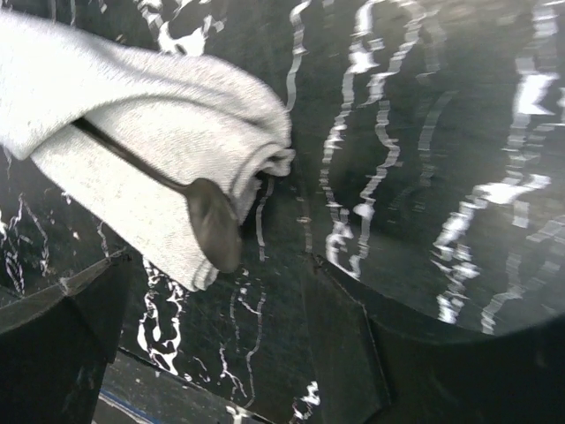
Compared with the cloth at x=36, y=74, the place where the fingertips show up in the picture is lower.
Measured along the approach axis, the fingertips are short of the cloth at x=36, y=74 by 0.113 m.
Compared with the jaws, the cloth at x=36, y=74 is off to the left.
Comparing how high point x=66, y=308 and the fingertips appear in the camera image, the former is lower.
